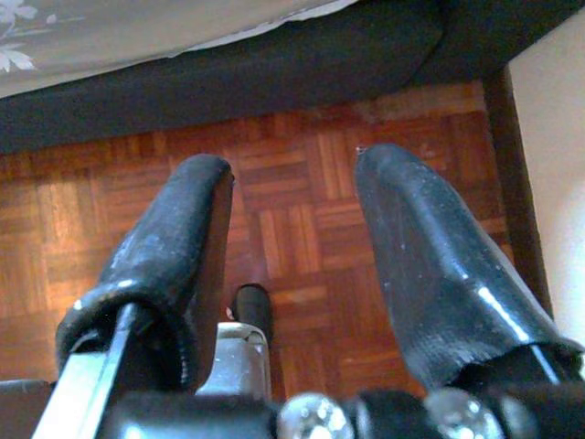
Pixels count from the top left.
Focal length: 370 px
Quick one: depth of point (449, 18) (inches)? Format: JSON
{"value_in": 17.5}
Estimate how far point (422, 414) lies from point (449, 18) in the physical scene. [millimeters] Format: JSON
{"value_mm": 509}
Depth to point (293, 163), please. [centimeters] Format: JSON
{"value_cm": 69.1}
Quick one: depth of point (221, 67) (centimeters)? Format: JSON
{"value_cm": 45.1}
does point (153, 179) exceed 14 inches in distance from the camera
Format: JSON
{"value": true}
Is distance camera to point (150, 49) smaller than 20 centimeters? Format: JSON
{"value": false}
